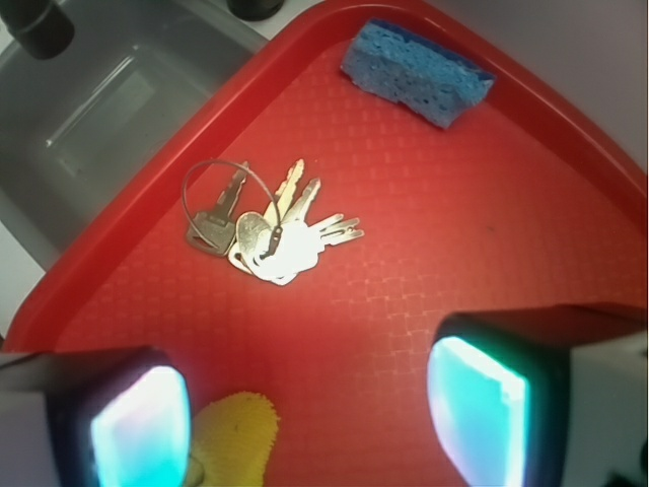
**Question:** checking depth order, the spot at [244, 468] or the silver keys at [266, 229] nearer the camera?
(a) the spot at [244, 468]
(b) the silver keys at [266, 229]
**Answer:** a

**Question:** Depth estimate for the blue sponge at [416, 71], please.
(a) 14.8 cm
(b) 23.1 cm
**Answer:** a

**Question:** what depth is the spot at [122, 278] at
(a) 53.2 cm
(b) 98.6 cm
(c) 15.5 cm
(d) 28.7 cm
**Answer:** c

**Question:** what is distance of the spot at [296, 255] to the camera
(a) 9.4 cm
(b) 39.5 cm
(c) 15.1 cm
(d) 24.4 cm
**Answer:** c

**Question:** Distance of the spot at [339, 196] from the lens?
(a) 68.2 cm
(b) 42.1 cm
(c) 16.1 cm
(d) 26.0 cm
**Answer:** c

